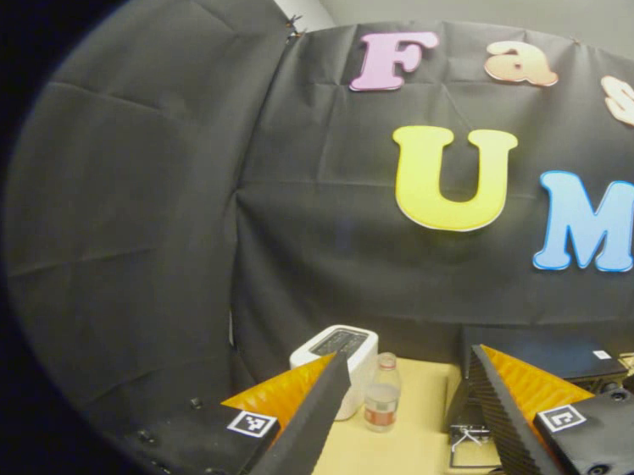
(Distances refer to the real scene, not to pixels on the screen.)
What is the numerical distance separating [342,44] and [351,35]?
2.77 inches

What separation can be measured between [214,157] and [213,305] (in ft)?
1.632

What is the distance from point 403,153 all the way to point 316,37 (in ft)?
2.597

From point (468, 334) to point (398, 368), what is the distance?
0.909 feet

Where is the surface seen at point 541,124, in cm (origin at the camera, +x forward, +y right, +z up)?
(52.9, 63.2, 40.0)

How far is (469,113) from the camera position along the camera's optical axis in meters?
0.644

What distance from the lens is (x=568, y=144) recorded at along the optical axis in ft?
1.607

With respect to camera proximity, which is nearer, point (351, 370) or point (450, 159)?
point (351, 370)

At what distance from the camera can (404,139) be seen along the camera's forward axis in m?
0.720

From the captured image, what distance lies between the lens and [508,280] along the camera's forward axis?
0.589 m

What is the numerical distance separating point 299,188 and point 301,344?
58.3 centimetres

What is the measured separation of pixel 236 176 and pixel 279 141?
19.6 centimetres

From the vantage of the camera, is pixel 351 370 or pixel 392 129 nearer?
pixel 351 370

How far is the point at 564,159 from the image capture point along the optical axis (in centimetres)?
50.3

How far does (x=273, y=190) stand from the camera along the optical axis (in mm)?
865

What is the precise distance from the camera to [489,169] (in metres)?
0.607

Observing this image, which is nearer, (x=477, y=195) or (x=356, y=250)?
(x=477, y=195)

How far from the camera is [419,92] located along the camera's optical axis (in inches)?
28.25

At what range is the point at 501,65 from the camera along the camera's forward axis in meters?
0.573

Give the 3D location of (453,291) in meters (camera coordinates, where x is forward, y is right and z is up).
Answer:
(0.660, 0.365, -0.175)

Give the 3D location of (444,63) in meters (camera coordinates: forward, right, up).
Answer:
(0.672, 0.378, 0.692)
